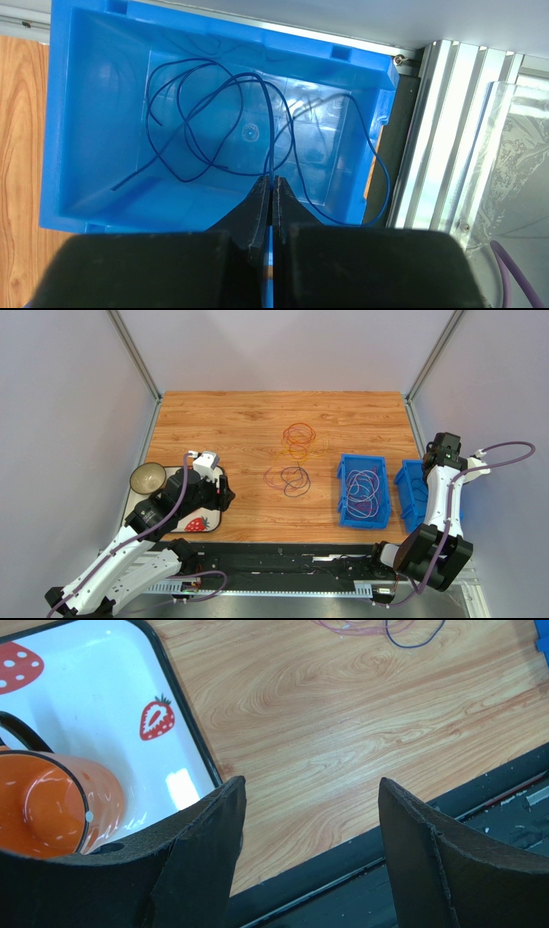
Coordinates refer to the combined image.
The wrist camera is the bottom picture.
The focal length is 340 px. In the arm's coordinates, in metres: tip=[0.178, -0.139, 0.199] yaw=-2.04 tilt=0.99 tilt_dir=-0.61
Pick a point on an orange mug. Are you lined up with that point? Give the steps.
Orange mug: at (45, 803)
Where the gripper would land if lowered straight down: (272, 781)
Gap right in the image ≈ -0.194 m
Gap up in the image ≈ -0.022 m
Image right, in the arm's axes = (cos(yaw), sin(yaw)) = (cos(-2.04), sin(-2.04)) = (-0.452, -0.892)
Image up, in the arm's axes = (-sin(yaw), cos(yaw)) = (0.892, -0.452)
Move = gap right * image right + gap up * image up = -0.194 * (-0.452, -0.892) + (-0.022) * (0.892, -0.452) = (0.068, 0.183) m
Goal = tip + move = (0.178, -0.139) + (0.068, 0.183) = (0.246, 0.044) m
Distance to move = sqrt(0.068^2 + 0.183^2) = 0.195 m
Lined up (within 0.02 m)? 0.195 >= 0.02, so no
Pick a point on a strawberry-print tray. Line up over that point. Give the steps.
Strawberry-print tray: at (93, 686)
Where the gripper would land if lowered straight down: (272, 781)
Gap right in the image ≈ -0.166 m
Gap up in the image ≈ 0.084 m
Image right, in the arm's axes = (cos(yaw), sin(yaw)) = (cos(-2.04), sin(-2.04)) = (-0.452, -0.892)
Image up, in the arm's axes = (-sin(yaw), cos(yaw)) = (0.892, -0.452)
Move = gap right * image right + gap up * image up = -0.166 * (-0.452, -0.892) + 0.084 * (0.892, -0.452) = (0.150, 0.110) m
Goal = tip + move = (0.178, -0.139) + (0.150, 0.110) = (0.328, -0.029) m
Distance to move = sqrt(0.150^2 + 0.110^2) = 0.186 m
Already lined up (within 0.02 m)? 0.186 >= 0.02, so no
